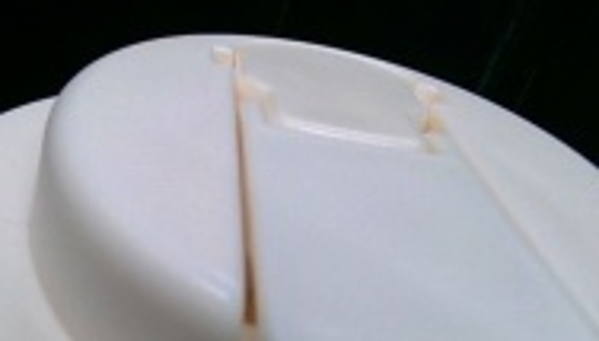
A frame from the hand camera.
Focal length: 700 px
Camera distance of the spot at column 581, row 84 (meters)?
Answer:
1.583
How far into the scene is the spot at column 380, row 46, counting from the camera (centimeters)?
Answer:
164.5
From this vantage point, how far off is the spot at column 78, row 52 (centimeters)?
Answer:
135.1
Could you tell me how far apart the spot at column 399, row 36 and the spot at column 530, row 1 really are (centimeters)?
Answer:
29.4
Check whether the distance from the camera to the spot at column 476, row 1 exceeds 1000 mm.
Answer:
Yes.
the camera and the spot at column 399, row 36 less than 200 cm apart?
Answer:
Yes.
